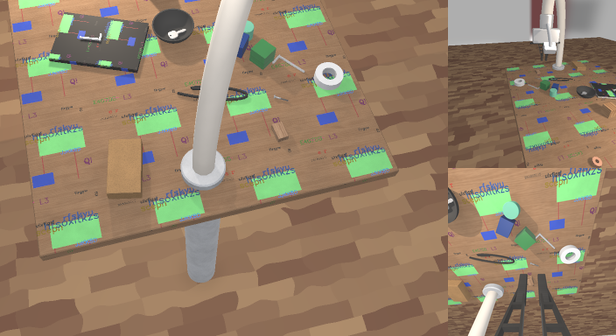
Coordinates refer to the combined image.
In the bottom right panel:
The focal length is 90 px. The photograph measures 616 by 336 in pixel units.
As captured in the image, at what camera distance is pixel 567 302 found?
6.151ft

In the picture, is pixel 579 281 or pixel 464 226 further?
pixel 579 281

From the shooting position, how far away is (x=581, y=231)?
25.1 cm

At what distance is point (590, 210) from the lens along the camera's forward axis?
0.220 meters

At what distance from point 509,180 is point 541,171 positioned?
72 millimetres

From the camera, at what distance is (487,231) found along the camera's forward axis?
0.250 m

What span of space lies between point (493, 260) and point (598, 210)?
3.636 feet

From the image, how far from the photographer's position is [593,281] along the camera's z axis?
1499 millimetres

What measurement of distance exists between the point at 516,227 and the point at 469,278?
0.304 meters

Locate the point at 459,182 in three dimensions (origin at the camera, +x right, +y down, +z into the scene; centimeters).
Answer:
(-15.8, -15.4, 18.9)

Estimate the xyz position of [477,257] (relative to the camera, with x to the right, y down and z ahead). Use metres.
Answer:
(-0.188, 0.018, 0.299)

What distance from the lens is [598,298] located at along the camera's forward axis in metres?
1.795

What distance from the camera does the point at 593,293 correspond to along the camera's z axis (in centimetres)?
168.4

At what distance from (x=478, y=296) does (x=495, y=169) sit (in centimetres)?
50.7

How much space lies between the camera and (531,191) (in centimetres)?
19.8

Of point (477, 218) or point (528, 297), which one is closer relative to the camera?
point (477, 218)

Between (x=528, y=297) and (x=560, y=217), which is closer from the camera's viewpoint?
(x=560, y=217)
